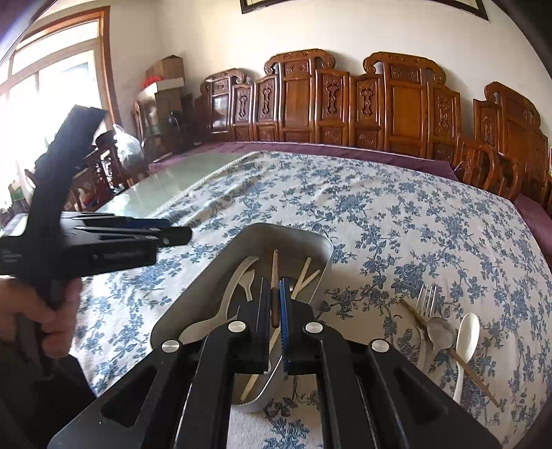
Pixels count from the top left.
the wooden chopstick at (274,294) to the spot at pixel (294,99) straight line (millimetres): 1450
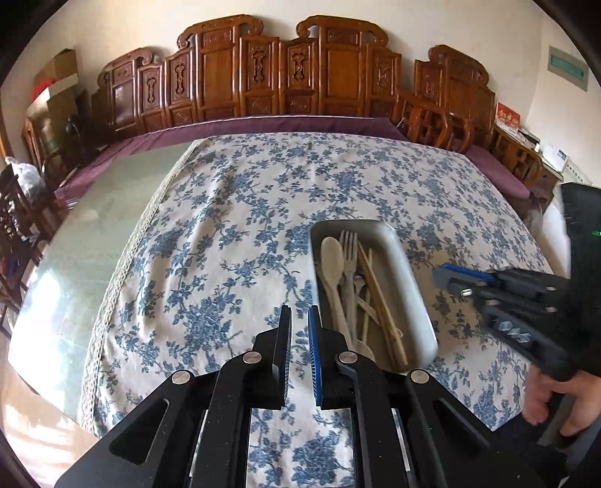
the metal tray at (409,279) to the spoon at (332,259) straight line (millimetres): 101
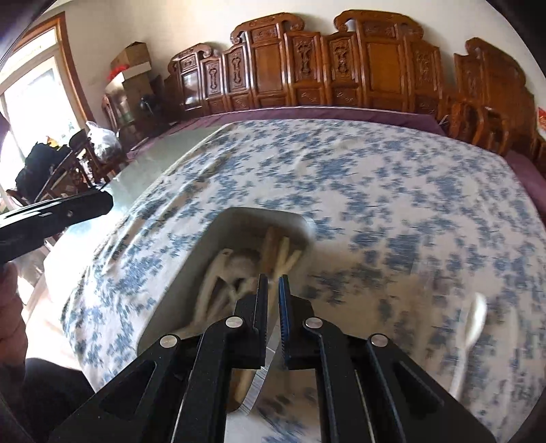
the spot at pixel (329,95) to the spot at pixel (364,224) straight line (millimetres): 1088
